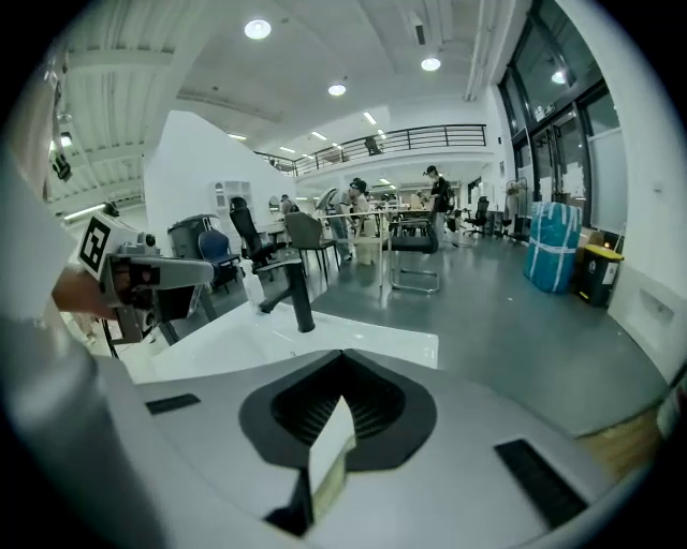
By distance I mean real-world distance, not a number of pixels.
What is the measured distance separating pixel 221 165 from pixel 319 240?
3.320 m

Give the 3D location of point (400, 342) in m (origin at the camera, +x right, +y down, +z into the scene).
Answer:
(0.118, 0.150, 0.305)

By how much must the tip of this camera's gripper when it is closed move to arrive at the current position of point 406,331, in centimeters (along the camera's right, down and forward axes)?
(14.5, 8.4, 22.3)

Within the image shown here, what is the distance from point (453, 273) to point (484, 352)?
124.6 cm

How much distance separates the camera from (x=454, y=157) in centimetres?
372.8

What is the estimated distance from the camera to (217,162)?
257.7cm

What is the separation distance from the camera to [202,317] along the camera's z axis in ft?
3.478

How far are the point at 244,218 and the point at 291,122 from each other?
20.797ft

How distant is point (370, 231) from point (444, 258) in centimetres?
129.2

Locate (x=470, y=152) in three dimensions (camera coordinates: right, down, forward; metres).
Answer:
(3.819, -3.520, 3.440)

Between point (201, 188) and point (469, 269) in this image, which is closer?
point (469, 269)

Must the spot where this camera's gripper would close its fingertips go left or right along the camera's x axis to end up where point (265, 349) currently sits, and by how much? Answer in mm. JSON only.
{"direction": "left", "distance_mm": 173}

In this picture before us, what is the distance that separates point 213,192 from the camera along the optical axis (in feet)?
8.589

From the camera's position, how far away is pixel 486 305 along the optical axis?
1.095m

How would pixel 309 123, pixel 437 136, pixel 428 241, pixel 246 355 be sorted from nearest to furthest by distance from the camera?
pixel 246 355 < pixel 428 241 < pixel 437 136 < pixel 309 123

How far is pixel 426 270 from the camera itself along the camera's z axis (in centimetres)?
193.5

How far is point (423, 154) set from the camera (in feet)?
13.382

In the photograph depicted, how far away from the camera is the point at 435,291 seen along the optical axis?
4.551ft

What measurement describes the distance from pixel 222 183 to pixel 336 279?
10.962ft

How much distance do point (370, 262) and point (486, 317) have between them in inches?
63.18

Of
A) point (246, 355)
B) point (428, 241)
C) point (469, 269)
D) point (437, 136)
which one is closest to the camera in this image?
point (246, 355)

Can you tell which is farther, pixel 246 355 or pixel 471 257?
pixel 471 257

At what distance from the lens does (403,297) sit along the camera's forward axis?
1.410 m

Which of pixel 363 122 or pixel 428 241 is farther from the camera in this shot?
pixel 363 122

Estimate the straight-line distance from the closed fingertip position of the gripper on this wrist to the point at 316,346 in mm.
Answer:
256

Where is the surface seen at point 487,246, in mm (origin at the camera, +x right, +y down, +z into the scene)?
(3122, -515, 2785)

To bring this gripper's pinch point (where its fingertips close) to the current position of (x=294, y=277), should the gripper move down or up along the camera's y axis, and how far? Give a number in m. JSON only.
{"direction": "up", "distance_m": 0.038}
